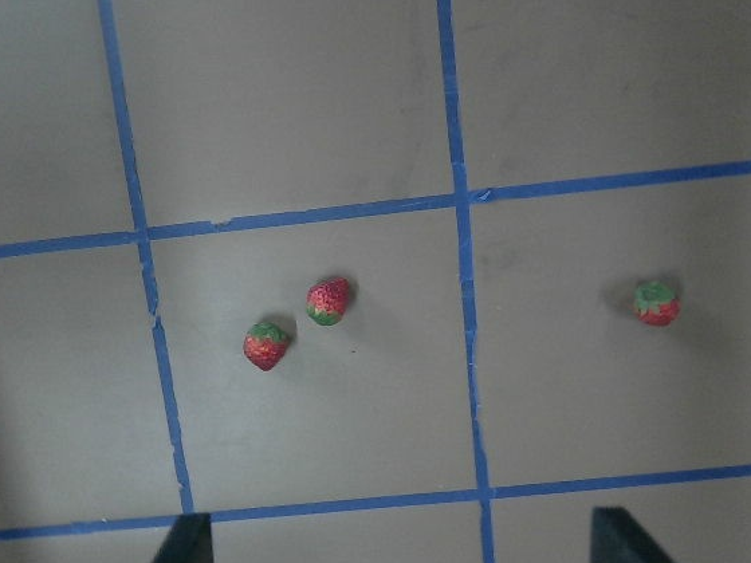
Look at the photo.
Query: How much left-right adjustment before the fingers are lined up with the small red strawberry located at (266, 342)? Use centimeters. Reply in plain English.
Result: Roughly 7.8cm to the left for the small red strawberry located at (266, 342).
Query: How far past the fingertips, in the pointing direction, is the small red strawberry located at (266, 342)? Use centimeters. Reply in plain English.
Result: About 29.9cm along the axis.
